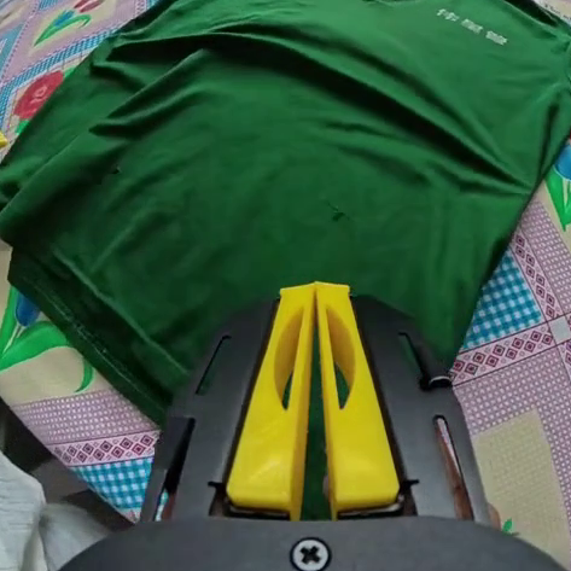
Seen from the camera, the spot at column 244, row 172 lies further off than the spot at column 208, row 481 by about 21.0 centimeters.
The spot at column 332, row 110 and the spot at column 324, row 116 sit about 1.2 centimeters from each other.
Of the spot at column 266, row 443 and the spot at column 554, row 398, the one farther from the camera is the spot at column 554, row 398.
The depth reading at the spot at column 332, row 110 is 28.9 centimeters.
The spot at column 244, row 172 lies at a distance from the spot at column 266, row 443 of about 24.0 centimeters.
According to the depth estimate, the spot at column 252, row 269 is 24.9 centimeters from the camera.
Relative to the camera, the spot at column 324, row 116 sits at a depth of 28.7 centimeters.
